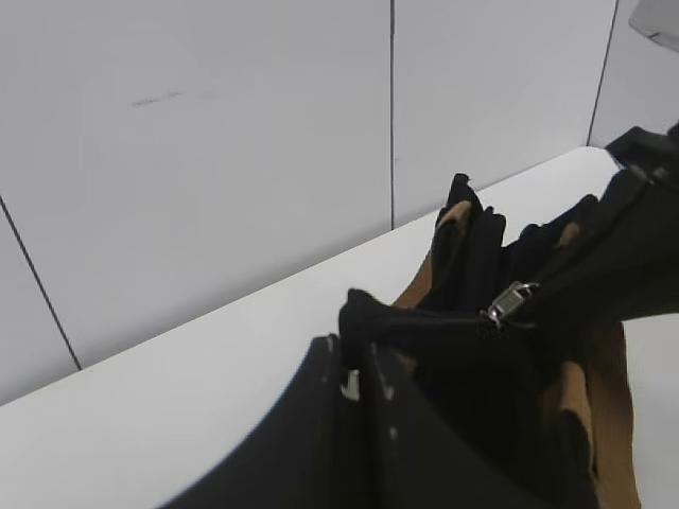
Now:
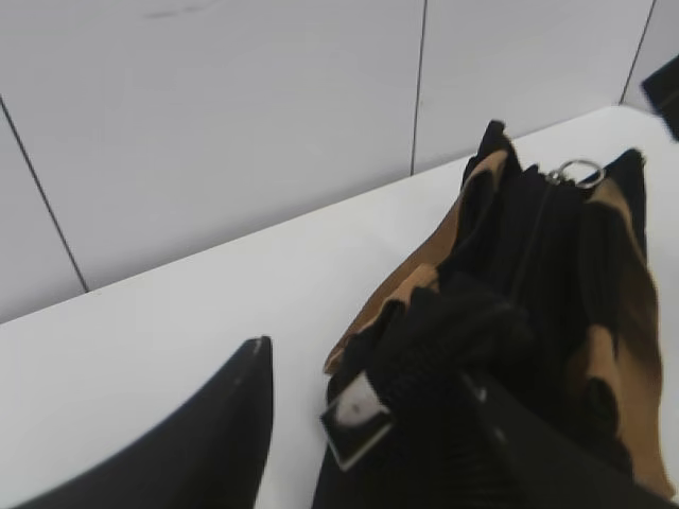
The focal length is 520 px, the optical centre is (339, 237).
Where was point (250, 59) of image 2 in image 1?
[230, 136]
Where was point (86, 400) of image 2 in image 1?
[84, 479]
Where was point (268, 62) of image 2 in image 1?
[247, 136]
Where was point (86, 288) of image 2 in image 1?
[79, 366]
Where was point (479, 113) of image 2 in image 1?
[450, 164]
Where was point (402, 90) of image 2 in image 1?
[376, 151]
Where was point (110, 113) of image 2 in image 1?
[99, 196]
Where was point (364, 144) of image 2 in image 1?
[344, 203]
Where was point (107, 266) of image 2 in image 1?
[101, 342]
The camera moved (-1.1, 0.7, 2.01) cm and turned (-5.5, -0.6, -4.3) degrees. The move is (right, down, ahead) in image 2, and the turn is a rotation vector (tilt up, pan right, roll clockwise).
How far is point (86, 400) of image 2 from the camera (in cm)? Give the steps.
Match in image 1: (84, 479)
Lens distortion: small
With the camera's turn undone = (84, 479) rotated by (5.5, 0.6, 4.3) degrees = (85, 401)
Shift in x = 85 - 86 = -1 px, too small to triangulate
Depth by eye ≈ 39.3 cm
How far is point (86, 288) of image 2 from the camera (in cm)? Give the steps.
Match in image 1: (79, 366)
Lens distortion: small
With the camera's turn undone = (79, 366) rotated by (5.5, 0.6, 4.3) degrees = (83, 295)
Shift in y = 295 - 288 = 7 px, too small to triangulate
Depth by eye ≈ 49.9 cm
